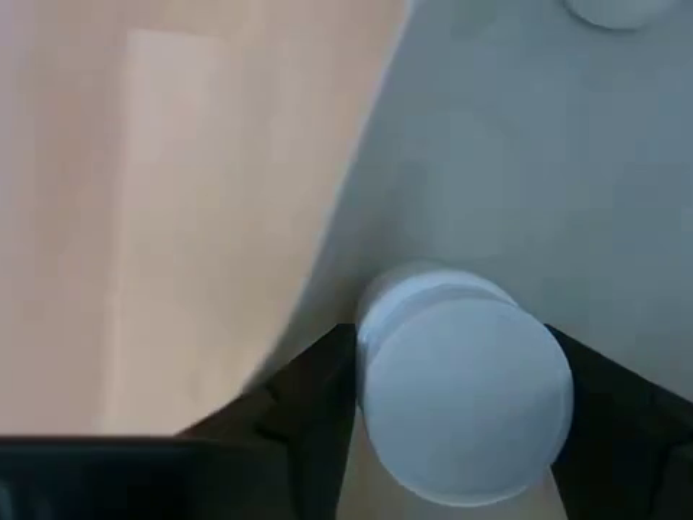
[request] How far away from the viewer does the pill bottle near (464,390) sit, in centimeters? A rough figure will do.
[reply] Estimated at 8 cm.
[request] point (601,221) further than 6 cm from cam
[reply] yes
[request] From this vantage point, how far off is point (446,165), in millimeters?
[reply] I'd estimate 143 mm.
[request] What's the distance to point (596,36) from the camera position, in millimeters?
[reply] Around 137 mm.
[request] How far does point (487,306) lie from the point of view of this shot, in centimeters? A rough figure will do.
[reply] 7 cm or so.
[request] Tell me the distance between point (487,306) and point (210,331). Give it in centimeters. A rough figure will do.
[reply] Around 11 cm, point to point.
